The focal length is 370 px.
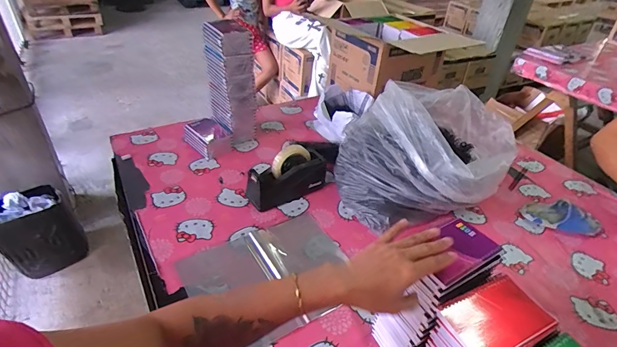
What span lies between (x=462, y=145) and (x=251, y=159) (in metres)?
0.599

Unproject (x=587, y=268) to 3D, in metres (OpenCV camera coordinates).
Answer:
(0.642, 0.219, 0.842)

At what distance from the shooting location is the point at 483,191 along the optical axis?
2.605 ft

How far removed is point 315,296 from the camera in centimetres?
43.5

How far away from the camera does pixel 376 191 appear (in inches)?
35.35

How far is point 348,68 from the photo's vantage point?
1353mm

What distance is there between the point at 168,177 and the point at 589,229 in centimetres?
110.4

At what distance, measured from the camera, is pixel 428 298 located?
50.1 cm

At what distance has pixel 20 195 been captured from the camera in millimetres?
1743

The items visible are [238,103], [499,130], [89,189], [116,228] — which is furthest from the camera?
[89,189]

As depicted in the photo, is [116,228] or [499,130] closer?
[499,130]

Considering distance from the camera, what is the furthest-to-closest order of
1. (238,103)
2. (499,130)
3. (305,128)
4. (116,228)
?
(116,228) → (305,128) → (238,103) → (499,130)

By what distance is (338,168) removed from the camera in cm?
96.4

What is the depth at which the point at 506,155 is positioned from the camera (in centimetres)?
83.4

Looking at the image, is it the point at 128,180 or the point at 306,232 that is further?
the point at 128,180

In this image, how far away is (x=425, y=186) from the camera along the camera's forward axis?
0.828 m

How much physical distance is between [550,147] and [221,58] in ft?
7.638

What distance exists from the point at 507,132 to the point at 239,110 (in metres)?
0.756

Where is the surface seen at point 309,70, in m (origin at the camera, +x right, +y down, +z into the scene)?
(0.009, -0.775, 2.752)

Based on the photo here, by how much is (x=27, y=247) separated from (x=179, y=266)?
1461 mm

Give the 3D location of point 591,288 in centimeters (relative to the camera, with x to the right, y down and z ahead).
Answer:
(62.0, 25.2, 80.3)

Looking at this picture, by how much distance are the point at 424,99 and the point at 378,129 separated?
21.1cm

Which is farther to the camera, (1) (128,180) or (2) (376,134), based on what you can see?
(1) (128,180)
